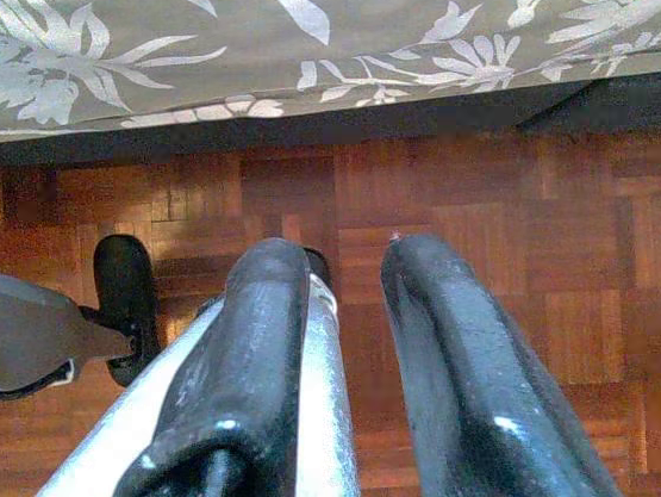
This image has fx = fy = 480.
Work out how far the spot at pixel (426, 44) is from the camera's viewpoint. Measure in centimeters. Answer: Approximately 34.2 centimeters
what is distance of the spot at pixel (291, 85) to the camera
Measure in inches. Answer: Approximately 15.1 inches
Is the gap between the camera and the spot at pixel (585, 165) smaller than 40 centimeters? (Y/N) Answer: N
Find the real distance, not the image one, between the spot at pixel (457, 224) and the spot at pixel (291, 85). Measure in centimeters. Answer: Approximately 39.2 centimeters
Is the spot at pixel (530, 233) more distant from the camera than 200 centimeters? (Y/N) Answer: N
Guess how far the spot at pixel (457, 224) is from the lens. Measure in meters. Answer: Approximately 0.695 meters
